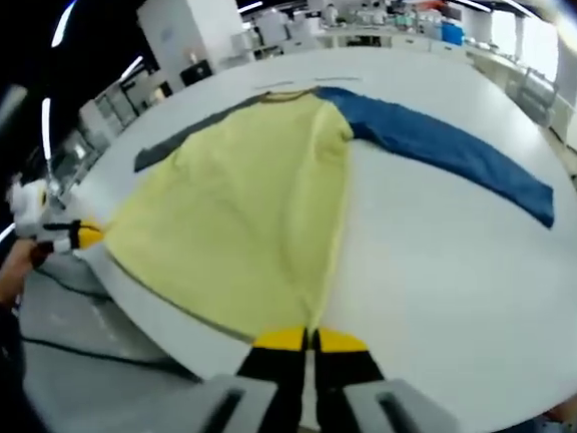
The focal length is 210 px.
farther from camera (the yellow garment at (247,201) vs the spot at pixel (344,103))	The spot at pixel (344,103).
farther from camera (the blue sleeve at (448,146) vs the spot at pixel (375,347))	The blue sleeve at (448,146).
farther from camera (the spot at pixel (192,239) vs the spot at pixel (362,243))	The spot at pixel (192,239).
farther from camera (the spot at pixel (209,145) vs the spot at pixel (187,227))	The spot at pixel (209,145).
estimated 3D distance, the yellow garment at (247,201) to the blue sleeve at (448,146)	248 mm.
the spot at pixel (472,300) distance to camera	101 mm.
